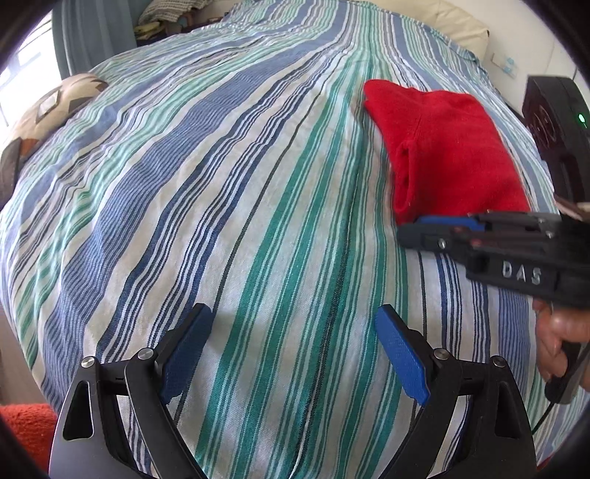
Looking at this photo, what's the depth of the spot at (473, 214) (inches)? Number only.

5.0

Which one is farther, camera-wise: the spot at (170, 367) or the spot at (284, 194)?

spot at (284, 194)

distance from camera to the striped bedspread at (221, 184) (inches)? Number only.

5.9

